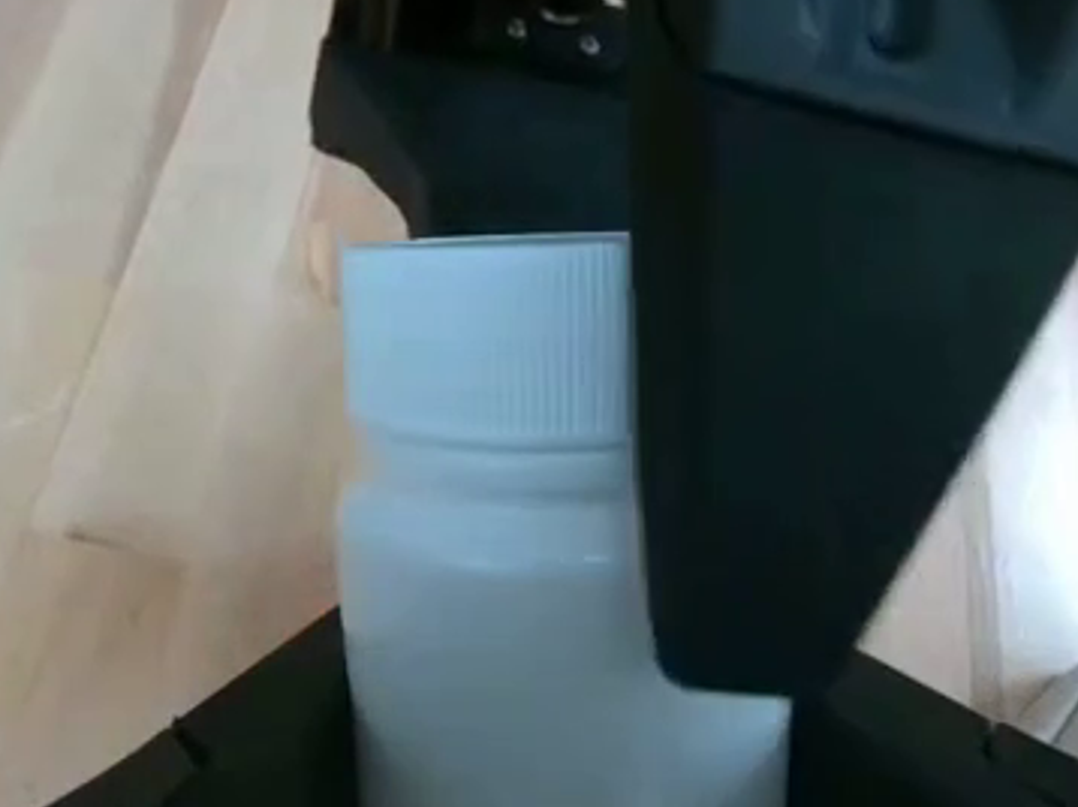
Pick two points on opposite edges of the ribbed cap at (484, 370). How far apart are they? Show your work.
Physical size ≈ 1.6 cm
Endpoints: (484, 239), (484, 444)
Size in pixels = 444 − 239 = 205 px
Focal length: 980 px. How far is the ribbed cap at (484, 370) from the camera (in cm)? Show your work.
Distance = focal length × physical size / size in pixels = 980 × 1.6 / 205 = 7.6 cm
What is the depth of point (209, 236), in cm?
30.9
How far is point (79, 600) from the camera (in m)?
0.257
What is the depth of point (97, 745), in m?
0.245
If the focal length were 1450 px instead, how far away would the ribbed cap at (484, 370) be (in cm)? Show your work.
Distance = focal length × physical size / size in pixels = 1450 × 1.6 / 205 = 11.3 cm
